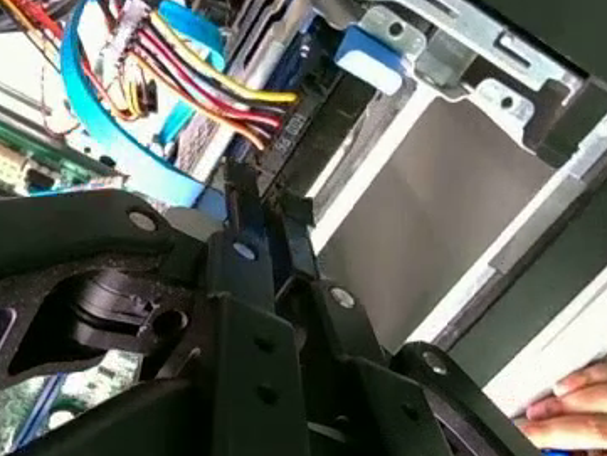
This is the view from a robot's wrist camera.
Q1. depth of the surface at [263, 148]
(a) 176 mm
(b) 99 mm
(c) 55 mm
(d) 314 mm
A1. a

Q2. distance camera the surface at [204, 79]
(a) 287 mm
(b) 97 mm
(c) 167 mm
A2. c

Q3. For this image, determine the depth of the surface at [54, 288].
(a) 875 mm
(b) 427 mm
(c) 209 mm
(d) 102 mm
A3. d

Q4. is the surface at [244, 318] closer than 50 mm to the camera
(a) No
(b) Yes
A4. a

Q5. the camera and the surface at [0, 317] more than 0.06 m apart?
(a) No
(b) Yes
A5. b

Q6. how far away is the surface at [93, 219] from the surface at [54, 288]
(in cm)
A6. 1.3 cm

